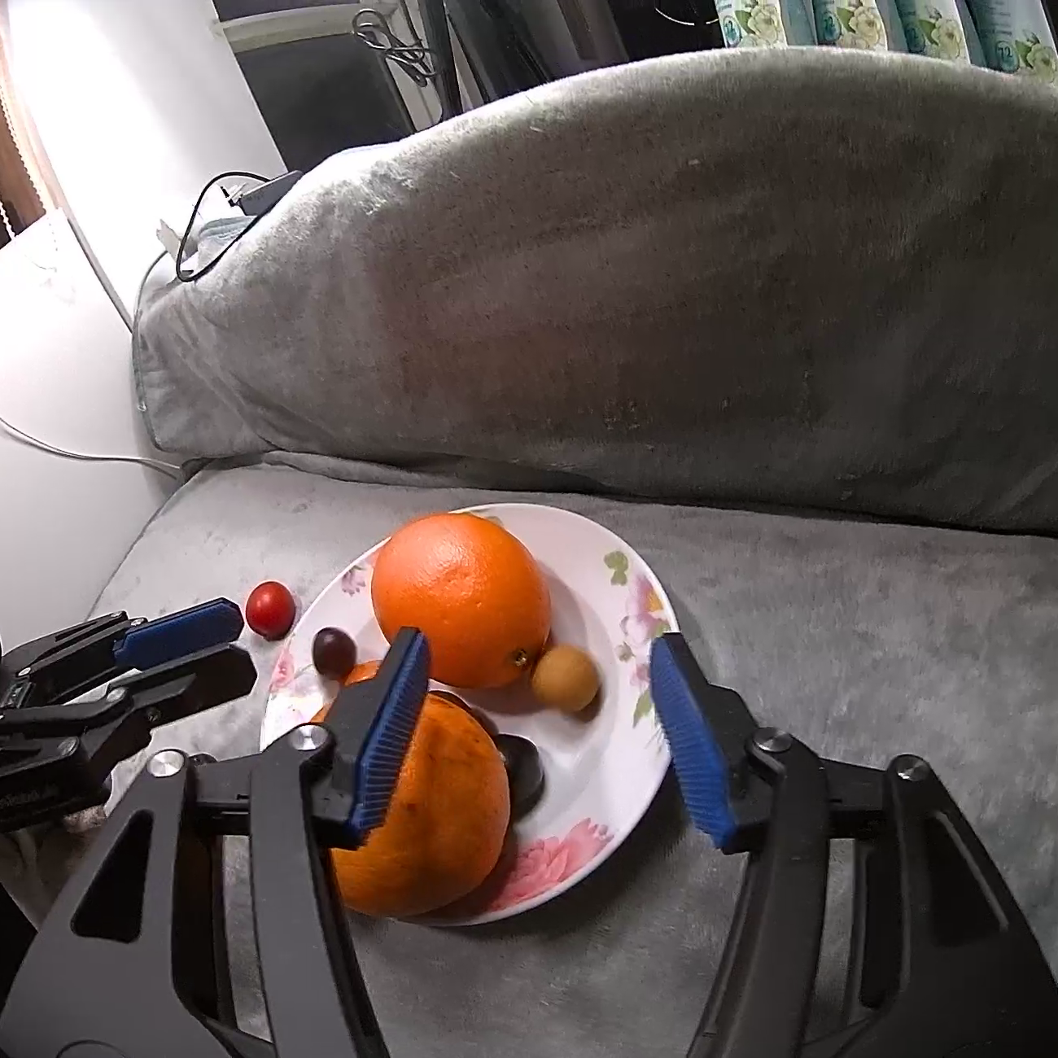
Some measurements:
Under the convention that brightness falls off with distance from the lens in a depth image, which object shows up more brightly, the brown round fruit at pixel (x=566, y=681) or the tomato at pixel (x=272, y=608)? the brown round fruit
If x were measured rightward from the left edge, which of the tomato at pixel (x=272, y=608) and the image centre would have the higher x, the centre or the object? the centre
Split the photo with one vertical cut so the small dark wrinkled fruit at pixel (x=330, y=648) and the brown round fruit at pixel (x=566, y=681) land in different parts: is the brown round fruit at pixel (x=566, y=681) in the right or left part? right
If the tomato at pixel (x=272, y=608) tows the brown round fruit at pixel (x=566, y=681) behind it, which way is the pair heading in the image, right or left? left
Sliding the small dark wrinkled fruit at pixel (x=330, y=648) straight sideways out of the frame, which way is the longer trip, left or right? right
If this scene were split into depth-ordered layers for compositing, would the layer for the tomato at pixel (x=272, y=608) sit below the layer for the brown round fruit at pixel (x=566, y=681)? yes
